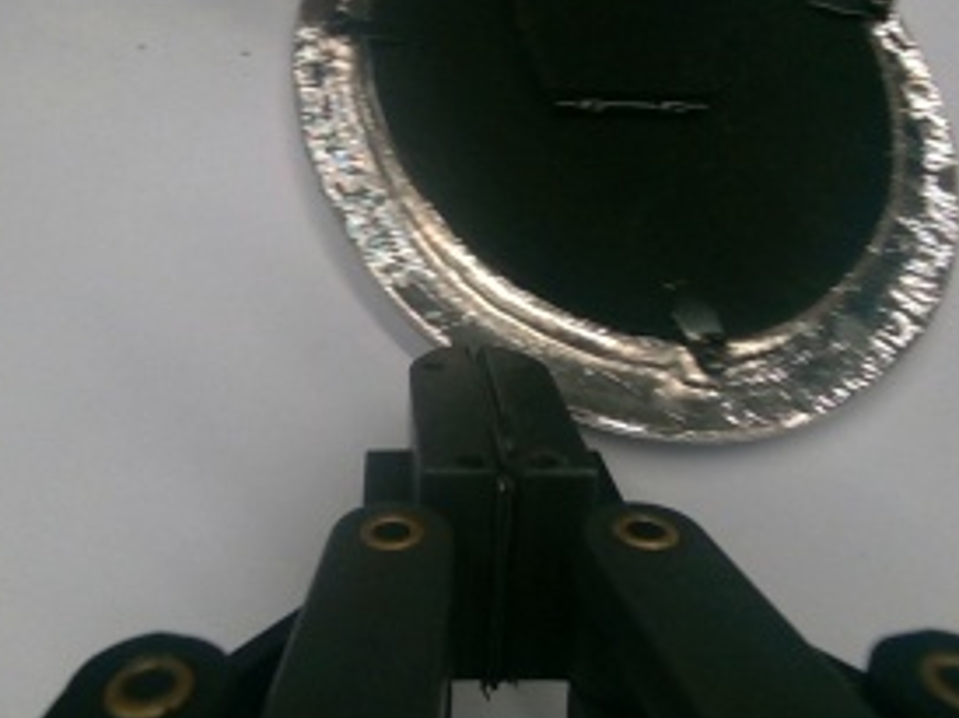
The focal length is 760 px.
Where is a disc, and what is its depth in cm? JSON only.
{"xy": [628, 152], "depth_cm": 14.1}
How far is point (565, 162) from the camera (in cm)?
13.9
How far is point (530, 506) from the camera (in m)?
0.072
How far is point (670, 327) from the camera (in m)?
0.124
